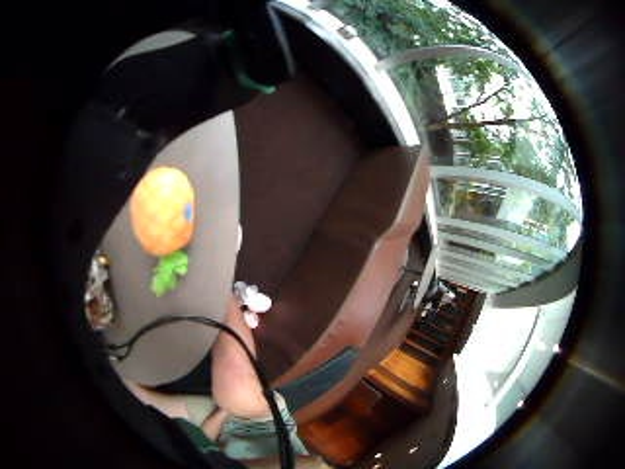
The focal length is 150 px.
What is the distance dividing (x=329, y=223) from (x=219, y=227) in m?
0.53

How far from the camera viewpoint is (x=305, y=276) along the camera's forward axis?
59.7cm

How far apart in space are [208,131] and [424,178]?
2.576ft

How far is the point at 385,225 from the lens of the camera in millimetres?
476

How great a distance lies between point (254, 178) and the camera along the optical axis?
54.8 centimetres

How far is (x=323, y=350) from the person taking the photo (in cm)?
41.2

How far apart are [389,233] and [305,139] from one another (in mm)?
576

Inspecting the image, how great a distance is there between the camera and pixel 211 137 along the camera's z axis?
16.5 cm

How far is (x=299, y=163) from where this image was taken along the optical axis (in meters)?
0.66

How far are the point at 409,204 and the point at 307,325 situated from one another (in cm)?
57.6

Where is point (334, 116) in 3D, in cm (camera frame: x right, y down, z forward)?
(10.4, -64.2, 73.1)

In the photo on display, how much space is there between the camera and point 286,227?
2.199 feet

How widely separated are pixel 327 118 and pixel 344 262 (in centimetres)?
76.6

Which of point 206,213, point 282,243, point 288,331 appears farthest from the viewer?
point 282,243

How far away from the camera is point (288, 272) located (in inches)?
27.27

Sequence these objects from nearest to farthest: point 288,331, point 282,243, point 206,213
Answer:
point 206,213 → point 288,331 → point 282,243

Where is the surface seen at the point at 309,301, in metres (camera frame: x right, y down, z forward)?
(-0.028, 0.282, 0.508)

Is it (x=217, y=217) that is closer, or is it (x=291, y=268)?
(x=217, y=217)

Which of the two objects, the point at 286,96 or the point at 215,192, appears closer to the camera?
the point at 215,192

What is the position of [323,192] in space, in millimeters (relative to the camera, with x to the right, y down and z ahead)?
(31, -175, 756)

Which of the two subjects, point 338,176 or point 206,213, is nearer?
point 206,213

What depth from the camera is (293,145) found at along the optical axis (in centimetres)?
63.1

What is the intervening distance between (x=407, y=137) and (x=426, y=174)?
267 millimetres
